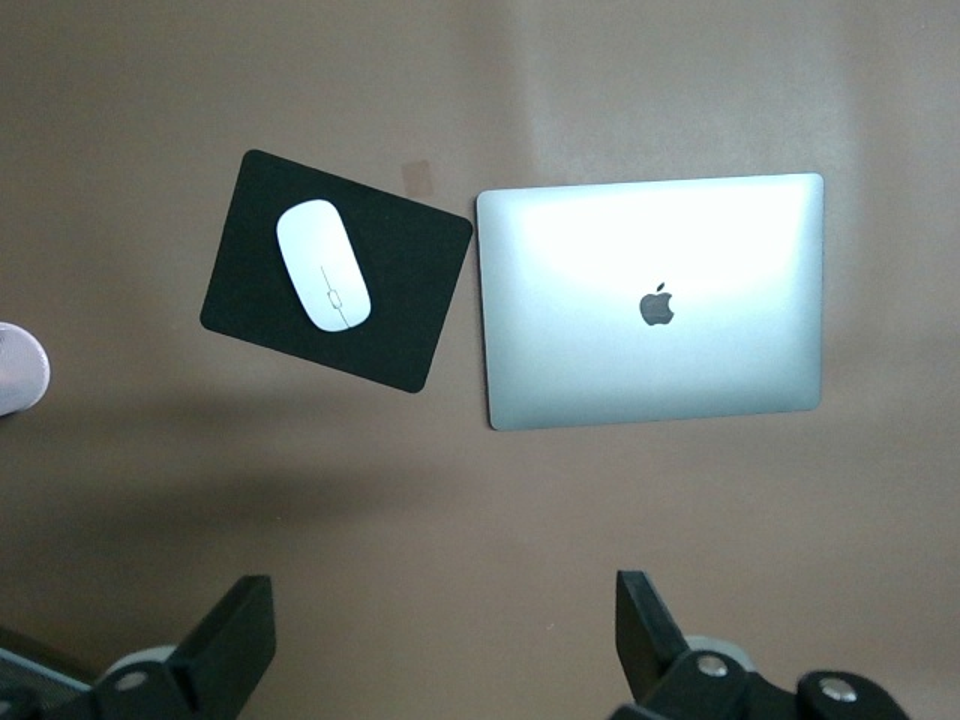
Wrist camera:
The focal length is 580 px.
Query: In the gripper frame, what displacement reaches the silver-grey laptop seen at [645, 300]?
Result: right 15.2 cm / up 8.9 cm / forward 35.8 cm
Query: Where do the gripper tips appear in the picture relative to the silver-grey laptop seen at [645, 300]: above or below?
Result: below
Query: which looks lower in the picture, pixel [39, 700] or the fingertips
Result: pixel [39, 700]
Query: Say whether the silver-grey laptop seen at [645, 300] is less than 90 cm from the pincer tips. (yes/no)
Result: yes
